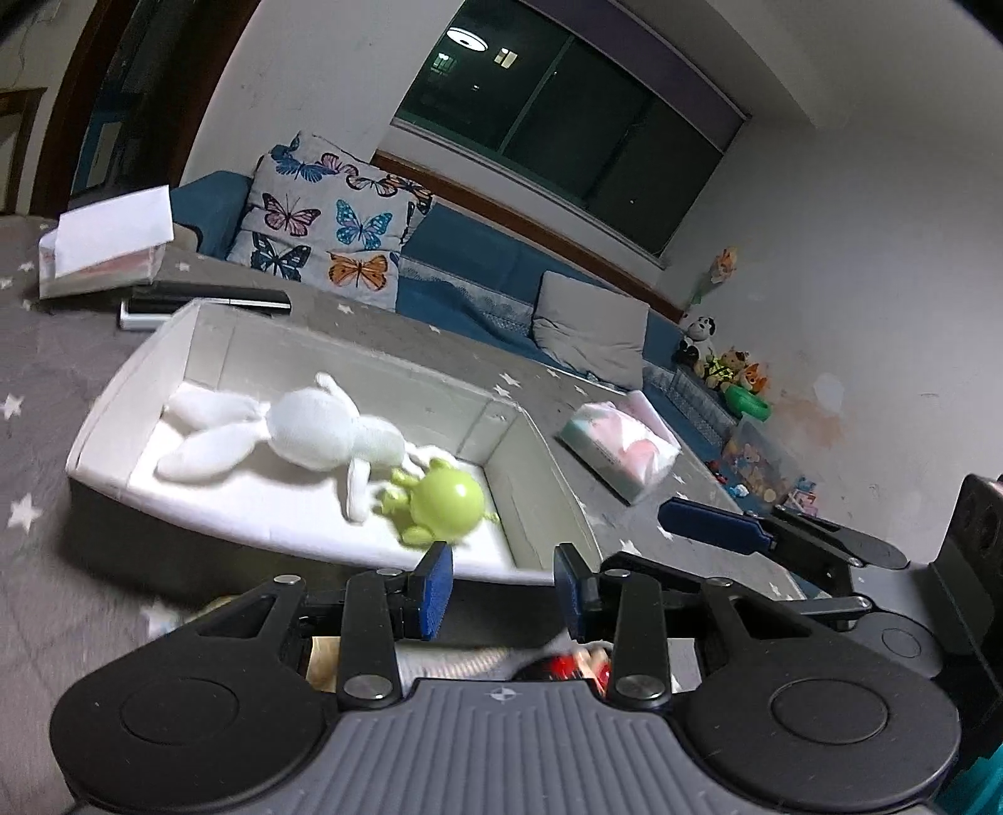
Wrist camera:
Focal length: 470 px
Which direction, right or left from the camera's perspective, does the pink tissue pack at column 625, row 442 travel if someone pushes it directly away from the white plush rabbit at column 315, row 428?
=> right
Were both items moved onto the same ray from the camera without changing their distances, which would be the occluder, the white plush rabbit at column 315, row 428 or the pink tissue pack at column 625, row 442?
=> the white plush rabbit
When the pink tissue pack at column 625, row 442 is pulled away from the white plush rabbit at column 315, row 428, which side of the pink tissue pack at column 625, row 442 goes first, right or left?
=> right
Which side should I shove the box at column 273, row 504 from, left or right, so it slides out of the frame across the more distant side edge?
=> left
